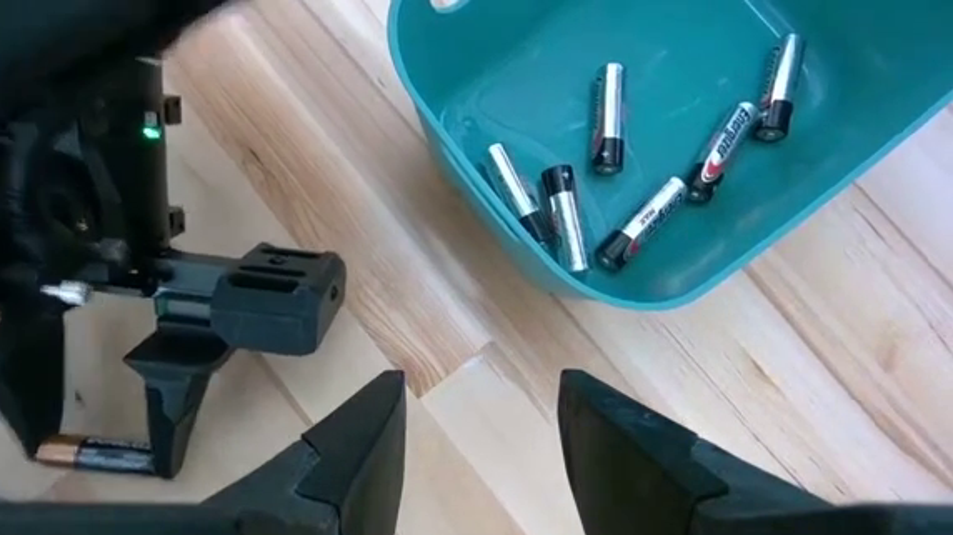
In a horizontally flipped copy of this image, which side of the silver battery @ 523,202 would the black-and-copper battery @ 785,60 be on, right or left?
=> Left.
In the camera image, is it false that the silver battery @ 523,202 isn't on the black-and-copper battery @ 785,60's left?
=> Yes.
